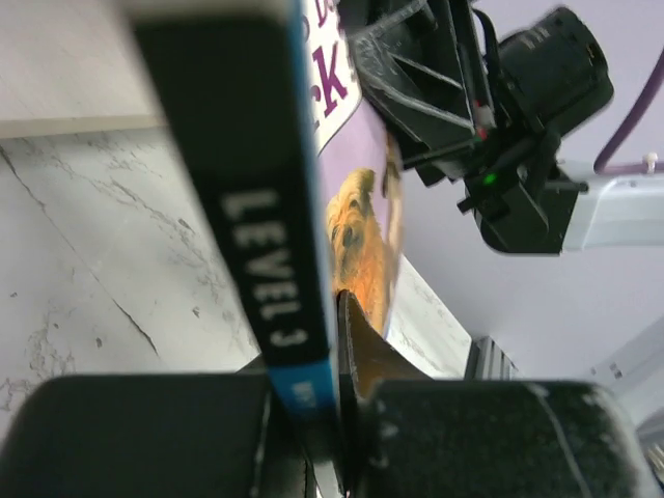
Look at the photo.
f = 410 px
Q1. From where this photo was taken, how far away is the spot at (47, 59)? Answer in inches.
A1. 12.3

Q2. Which is the closer of the two, the spot at (29, 196) or the spot at (624, 102)?
A2. spot at (29, 196)

Q3. Given 32 inches, is the spot at (156, 165) nearer the camera than that?
A3. Yes

Q4. Along the camera's viewing axis, how much farther is the spot at (97, 253) than the spot at (20, 391)? Answer in inches.
A4. 3.4

